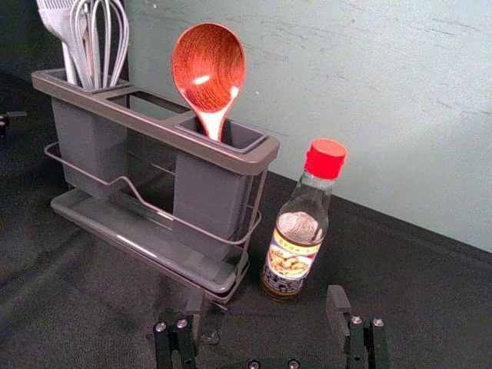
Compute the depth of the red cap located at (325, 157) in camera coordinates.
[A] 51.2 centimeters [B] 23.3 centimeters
[B] 23.3 centimeters
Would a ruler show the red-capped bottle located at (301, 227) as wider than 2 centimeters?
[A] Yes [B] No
[A] Yes
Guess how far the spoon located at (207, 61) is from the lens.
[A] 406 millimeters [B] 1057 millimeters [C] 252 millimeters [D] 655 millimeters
[C] 252 millimeters
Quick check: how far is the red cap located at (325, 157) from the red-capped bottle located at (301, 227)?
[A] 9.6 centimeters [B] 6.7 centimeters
[B] 6.7 centimeters
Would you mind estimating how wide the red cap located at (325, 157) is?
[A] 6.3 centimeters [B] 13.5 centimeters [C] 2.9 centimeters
[C] 2.9 centimeters
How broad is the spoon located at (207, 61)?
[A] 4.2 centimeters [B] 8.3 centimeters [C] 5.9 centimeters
[C] 5.9 centimeters
